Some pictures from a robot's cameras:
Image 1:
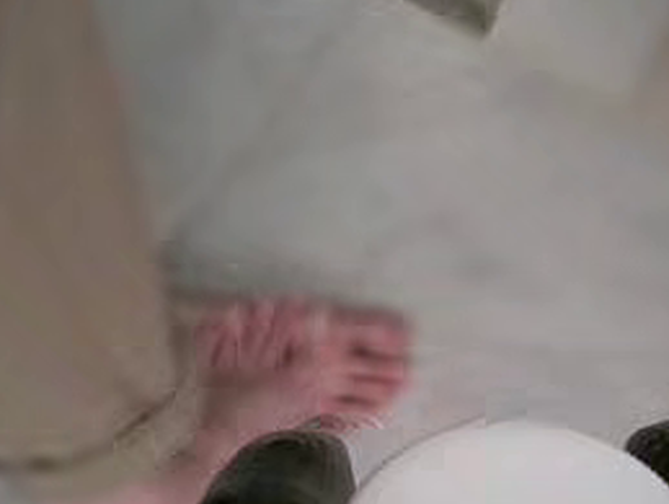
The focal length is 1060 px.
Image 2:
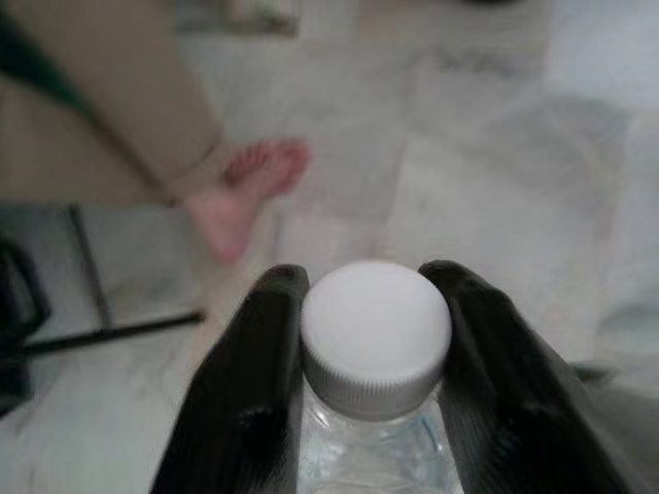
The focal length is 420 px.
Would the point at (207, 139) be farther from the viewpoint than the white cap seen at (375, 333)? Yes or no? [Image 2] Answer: Yes.
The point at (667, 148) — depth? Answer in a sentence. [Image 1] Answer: Relative to the camera, the point at (667, 148) sits at a depth of 0.690 m.
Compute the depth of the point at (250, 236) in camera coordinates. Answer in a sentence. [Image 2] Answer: The point at (250, 236) sits 0.757 m from the camera.
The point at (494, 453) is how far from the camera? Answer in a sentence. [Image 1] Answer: The point at (494, 453) appears at a camera distance of 0.085 m.
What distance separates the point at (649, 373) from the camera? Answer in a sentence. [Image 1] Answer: The range from the camera to the point at (649, 373) is 0.656 m.
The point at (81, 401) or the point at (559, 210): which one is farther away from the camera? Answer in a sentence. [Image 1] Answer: Between the point at (81, 401) and the point at (559, 210), the one lying at greater depth is the point at (559, 210).
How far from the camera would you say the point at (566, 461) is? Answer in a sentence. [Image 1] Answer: Along the camera's viewing axis, the point at (566, 461) is 0.084 m out.
